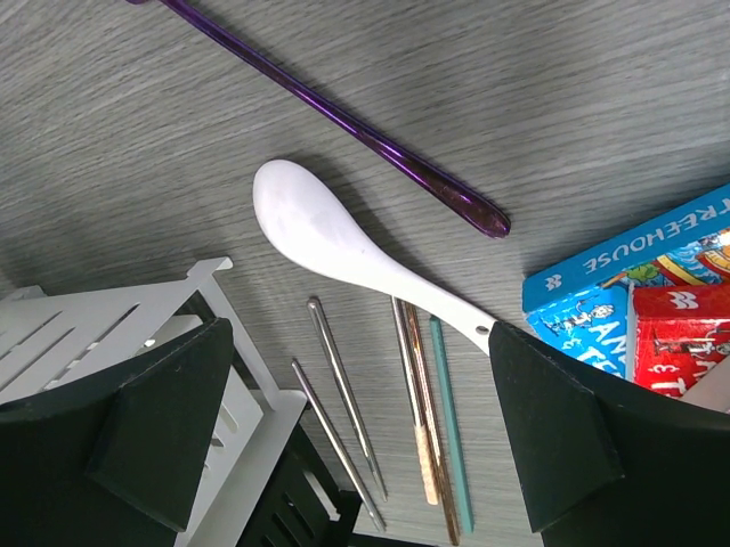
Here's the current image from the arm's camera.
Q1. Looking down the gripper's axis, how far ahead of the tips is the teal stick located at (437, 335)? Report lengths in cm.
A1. About 3.1 cm.

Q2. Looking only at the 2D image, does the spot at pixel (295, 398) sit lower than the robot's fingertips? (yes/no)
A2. Yes.

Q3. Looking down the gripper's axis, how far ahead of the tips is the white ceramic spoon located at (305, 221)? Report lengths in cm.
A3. About 4.8 cm.

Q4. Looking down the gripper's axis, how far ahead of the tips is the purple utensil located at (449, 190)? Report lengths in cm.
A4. About 4.8 cm.

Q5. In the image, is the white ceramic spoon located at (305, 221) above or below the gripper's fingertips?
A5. The white ceramic spoon located at (305, 221) appears above the gripper's fingertips in the image.

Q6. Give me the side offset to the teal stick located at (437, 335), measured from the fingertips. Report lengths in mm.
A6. Best guess: 36 mm right.

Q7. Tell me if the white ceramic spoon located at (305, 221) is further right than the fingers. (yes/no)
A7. no

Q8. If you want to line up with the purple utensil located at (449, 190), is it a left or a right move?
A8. I'm going with right.

